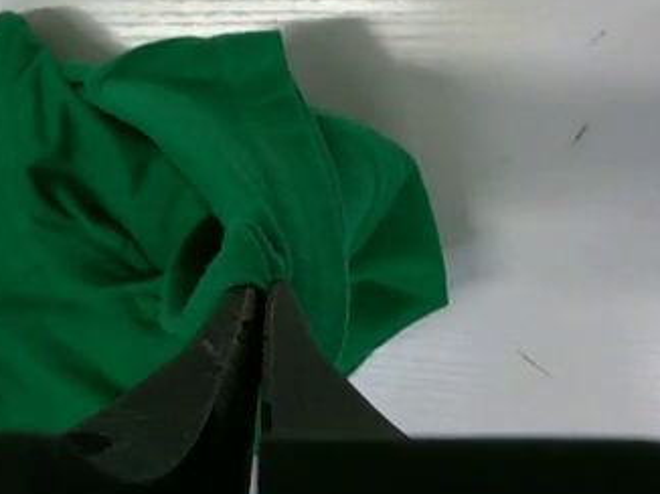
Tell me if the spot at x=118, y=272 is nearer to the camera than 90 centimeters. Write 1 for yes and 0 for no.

1

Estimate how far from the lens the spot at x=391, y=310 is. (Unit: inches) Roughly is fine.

Depth: 12 inches.

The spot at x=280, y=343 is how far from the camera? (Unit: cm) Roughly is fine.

That's 11 centimeters.

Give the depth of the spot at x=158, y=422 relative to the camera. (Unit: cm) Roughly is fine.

Around 8 centimeters.

